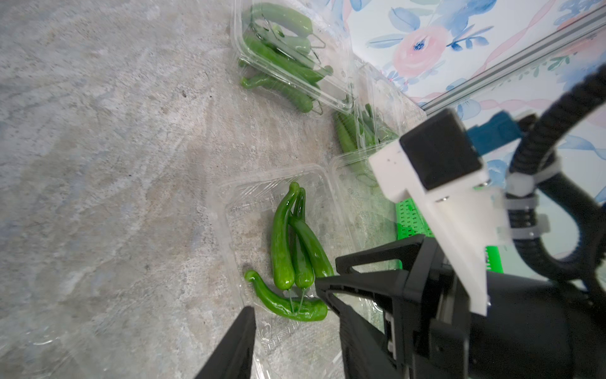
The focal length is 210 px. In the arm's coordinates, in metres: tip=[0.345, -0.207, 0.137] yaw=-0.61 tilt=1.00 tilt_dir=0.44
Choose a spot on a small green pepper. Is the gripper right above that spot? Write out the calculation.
Small green pepper: pixel (281, 254)
Going straight down, the gripper lands at: (214, 294)
Offset right in the image ≈ 0.054 m
Offset up in the image ≈ 0.033 m
Image right, in the arm's axes = (cos(yaw), sin(yaw)) = (cos(-0.61), sin(-0.61)) = (0.820, -0.573)
Image up, in the arm's axes = (-sin(yaw), cos(yaw)) = (0.573, 0.820)
Move = offset right × image right + offset up × image up = 0.054 × (0.820, -0.573) + 0.033 × (0.573, 0.820) = (0.063, -0.004) m
New position = tip + move = (0.345, -0.207) + (0.063, -0.004) = (0.408, -0.211) m
Length of the move = √(0.063² + (-0.004)²) = 0.063 m
Lined up (within 0.02 m)? 0.063 ≥ 0.02, so no
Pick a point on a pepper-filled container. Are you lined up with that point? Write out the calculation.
Pepper-filled container: pixel (291, 45)
Going straight down, the gripper lands at: (214, 294)
Offset right in the image ≈ 0.043 m
Offset up in the image ≈ 0.268 m
Image right, in the arm's axes = (cos(yaw), sin(yaw)) = (cos(-0.61), sin(-0.61)) = (0.820, -0.573)
Image up, in the arm's axes = (-sin(yaw), cos(yaw)) = (0.573, 0.820)
Move = offset right × image right + offset up × image up = 0.043 × (0.820, -0.573) + 0.268 × (0.573, 0.820) = (0.189, 0.195) m
New position = tip + move = (0.345, -0.207) + (0.189, 0.195) = (0.534, -0.012) m
Length of the move = √(0.189² + 0.195²) = 0.272 m
Lined up (within 0.02 m)? 0.272 ≥ 0.02, so no
